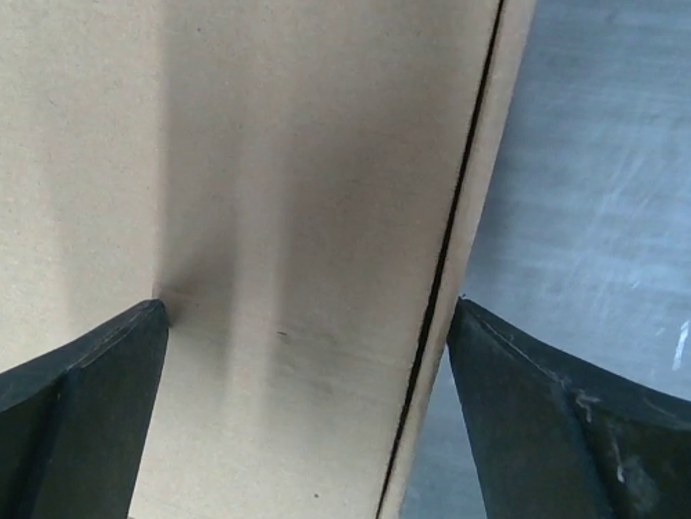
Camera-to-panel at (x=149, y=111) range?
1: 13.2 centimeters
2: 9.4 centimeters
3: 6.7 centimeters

1: 13.2 centimeters

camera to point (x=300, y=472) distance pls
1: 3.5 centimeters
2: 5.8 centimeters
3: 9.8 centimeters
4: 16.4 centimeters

4: 16.4 centimeters

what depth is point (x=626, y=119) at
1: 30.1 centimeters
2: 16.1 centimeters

2: 16.1 centimeters

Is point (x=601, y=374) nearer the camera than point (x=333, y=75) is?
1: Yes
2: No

1: Yes

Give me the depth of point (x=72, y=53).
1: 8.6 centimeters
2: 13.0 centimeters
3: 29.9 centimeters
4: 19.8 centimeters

2: 13.0 centimeters

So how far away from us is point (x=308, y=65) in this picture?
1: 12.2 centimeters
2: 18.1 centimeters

1: 12.2 centimeters

